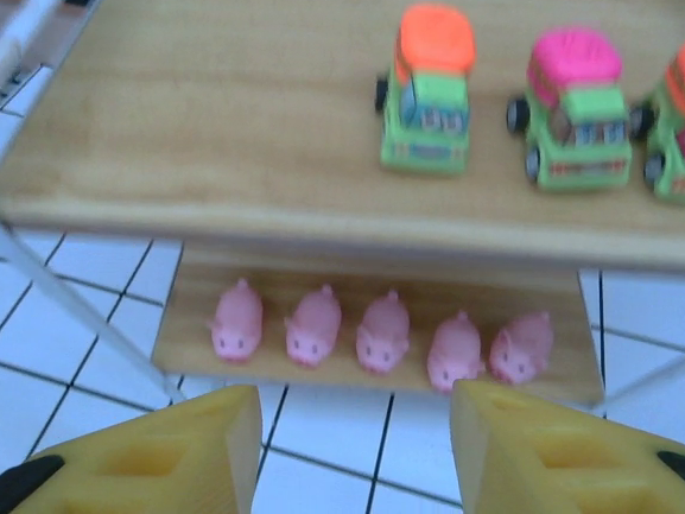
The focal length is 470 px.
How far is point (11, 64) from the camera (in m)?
0.156
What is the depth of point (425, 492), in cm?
40.6
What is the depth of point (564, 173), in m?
0.153
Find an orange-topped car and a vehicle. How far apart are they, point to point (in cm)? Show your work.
Orange-topped car: at (680, 119), depth ≈ 15.5 cm
Vehicle: at (572, 113), depth ≈ 14.3 cm
Offset in the image plane ≈ 4.2 cm
Depth offset = 15.5 - 14.3 = 1.2 cm
Straight-line distance = sqrt(offset in the image plane^2 + depth offset^2) = sqrt(4.2^2 + 1.2^2) = 4.4 cm
